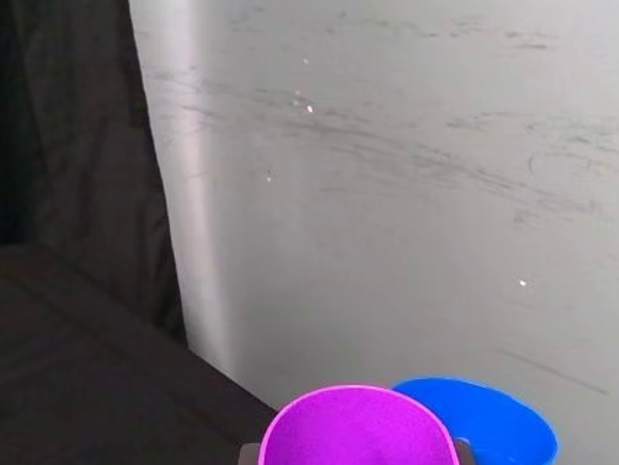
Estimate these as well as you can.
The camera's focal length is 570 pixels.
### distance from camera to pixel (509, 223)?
23.4 in

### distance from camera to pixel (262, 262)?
36.1 in

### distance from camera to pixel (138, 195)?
35.4 in

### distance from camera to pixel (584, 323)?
22.1 in

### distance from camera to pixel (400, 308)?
28.9 in

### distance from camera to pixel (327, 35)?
27.6 in

